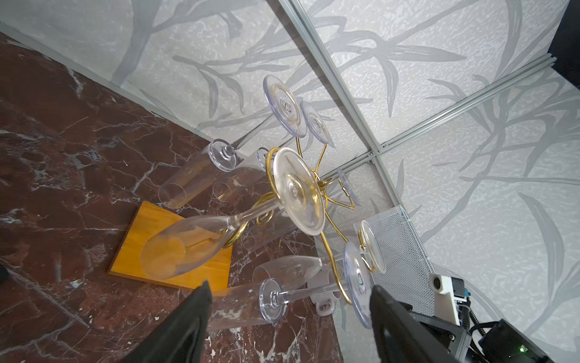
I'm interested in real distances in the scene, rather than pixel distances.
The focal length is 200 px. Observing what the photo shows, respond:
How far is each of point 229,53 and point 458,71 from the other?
27.49 inches

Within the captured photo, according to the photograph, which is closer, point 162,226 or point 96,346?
point 96,346

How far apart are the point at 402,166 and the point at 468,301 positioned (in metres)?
0.553

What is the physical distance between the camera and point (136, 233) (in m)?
0.343

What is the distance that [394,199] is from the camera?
0.810 m

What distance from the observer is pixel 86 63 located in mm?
419

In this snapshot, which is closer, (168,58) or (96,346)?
(96,346)

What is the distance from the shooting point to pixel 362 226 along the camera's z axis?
28.2 centimetres

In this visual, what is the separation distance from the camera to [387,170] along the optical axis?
873 millimetres

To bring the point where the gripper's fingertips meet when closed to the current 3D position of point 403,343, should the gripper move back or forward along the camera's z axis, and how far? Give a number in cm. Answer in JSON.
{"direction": "back", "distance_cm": 2.8}

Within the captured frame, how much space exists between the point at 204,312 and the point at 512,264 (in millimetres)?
864

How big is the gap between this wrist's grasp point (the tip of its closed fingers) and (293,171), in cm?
9.7

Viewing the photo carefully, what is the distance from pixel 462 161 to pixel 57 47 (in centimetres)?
113.0

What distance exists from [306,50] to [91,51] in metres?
0.453

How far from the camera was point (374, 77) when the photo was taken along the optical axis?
0.604 meters

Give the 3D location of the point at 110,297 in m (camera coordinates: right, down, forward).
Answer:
(-0.265, 0.162, 0.300)

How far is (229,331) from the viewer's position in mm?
424

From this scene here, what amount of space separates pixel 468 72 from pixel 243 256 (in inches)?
34.47

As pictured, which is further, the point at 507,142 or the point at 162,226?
the point at 507,142

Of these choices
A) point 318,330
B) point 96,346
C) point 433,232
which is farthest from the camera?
point 433,232

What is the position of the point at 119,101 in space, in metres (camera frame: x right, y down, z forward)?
(-0.365, -0.160, 0.436)

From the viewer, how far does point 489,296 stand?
1.952 ft

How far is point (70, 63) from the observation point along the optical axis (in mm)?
389

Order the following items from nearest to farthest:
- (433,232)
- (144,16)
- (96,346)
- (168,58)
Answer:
(96,346)
(144,16)
(168,58)
(433,232)

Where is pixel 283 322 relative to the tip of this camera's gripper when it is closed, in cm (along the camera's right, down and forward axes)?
(-1.6, 31.2, 45.8)

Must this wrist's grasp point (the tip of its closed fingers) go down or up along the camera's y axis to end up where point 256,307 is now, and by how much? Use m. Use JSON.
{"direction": "down", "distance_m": 0.085}

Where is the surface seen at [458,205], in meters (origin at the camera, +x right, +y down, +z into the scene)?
(0.583, 0.080, 0.697)
